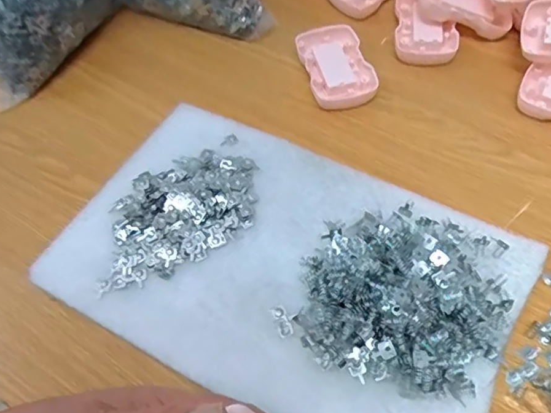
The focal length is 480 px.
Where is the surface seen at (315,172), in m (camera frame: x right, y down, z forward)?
(0.031, -0.026, 0.372)

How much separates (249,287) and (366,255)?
0.267ft

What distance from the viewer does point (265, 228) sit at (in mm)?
348

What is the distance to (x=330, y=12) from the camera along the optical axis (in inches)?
20.31

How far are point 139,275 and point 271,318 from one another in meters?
0.098

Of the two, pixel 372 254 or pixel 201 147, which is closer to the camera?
pixel 372 254

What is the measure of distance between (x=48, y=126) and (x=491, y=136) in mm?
370

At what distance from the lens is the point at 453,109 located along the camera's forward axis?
0.403m

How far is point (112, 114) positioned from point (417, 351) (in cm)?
32.9

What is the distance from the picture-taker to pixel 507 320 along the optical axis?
0.291m

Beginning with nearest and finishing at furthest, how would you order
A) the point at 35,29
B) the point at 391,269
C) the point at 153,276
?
the point at 391,269 < the point at 153,276 < the point at 35,29

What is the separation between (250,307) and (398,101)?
0.218 meters

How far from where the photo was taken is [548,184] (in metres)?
0.361

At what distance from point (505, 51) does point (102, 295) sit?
0.396 metres

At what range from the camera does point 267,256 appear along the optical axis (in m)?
0.335

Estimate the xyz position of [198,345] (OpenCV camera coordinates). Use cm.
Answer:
(-4.9, 8.9, 31.1)

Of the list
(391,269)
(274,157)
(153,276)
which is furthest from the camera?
(274,157)

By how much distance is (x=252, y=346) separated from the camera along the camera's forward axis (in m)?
0.304

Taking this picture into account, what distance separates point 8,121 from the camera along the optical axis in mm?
433

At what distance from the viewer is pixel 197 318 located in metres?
0.320

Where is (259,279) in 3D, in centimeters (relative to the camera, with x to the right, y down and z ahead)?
(-1.1, 5.0, 32.7)

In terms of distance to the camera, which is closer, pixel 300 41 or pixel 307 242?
pixel 307 242

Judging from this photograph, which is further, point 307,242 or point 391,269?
point 307,242
